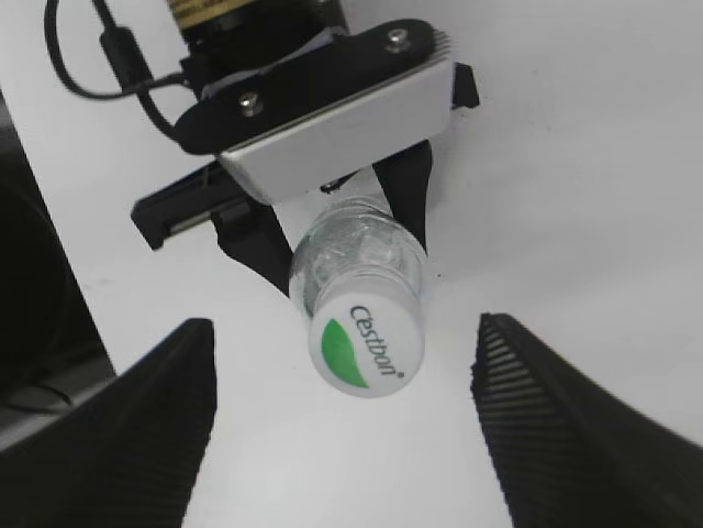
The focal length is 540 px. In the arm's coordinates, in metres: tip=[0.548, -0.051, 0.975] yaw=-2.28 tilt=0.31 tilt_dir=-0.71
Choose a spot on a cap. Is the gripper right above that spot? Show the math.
Cap: at (368, 348)
Spot straight below the gripper: (347, 335)
Gap right in the image: about 0.005 m
Gap up in the image: about -0.003 m
Image right, in the arm's axes = (cos(yaw), sin(yaw)) = (cos(-2.28), sin(-2.28)) = (-0.651, -0.759)
Image up, in the arm's axes = (-sin(yaw), cos(yaw)) = (0.759, -0.651)
Move = gap right * image right + gap up * image up = 0.005 * (-0.651, -0.759) + (-0.003) * (0.759, -0.651) = (-0.006, -0.002) m
New position = tip + move = (0.548, -0.051) + (-0.006, -0.002) = (0.542, -0.053) m
Distance to move = sqrt((-0.006)^2 + (-0.002)^2) = 0.006 m
Lined up (within 0.02 m)? 0.006 < 0.02, so yes
